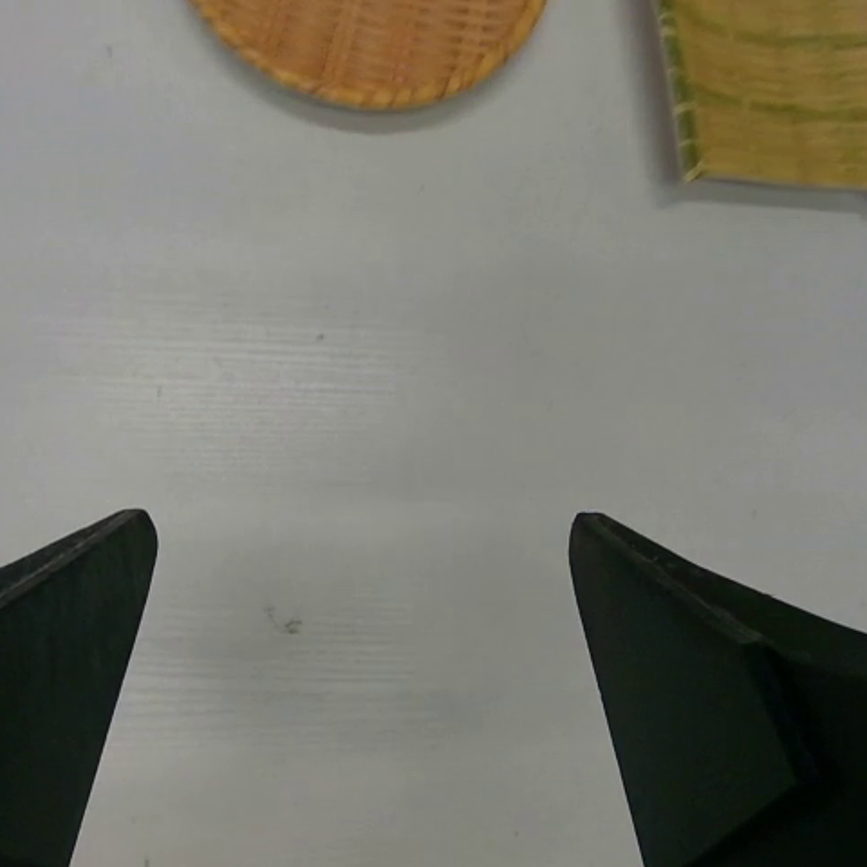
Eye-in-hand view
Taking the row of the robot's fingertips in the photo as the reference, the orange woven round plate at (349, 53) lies above it.
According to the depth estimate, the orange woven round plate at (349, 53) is 310 mm from the camera.
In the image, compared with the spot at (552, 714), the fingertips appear higher.
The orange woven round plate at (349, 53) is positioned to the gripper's left.
